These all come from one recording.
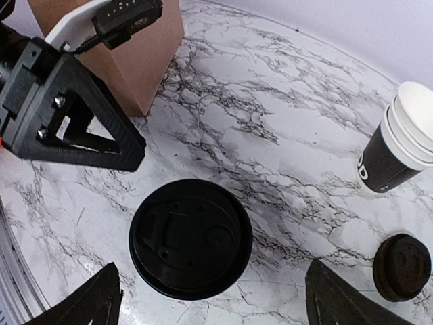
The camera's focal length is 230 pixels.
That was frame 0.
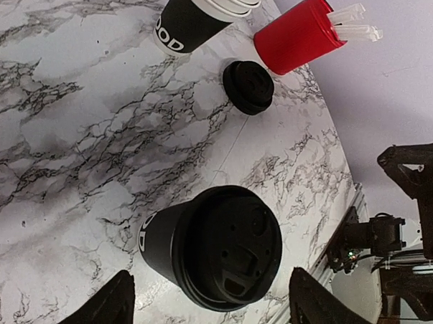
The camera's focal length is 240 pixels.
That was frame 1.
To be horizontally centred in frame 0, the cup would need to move left.
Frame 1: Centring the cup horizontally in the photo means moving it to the left.
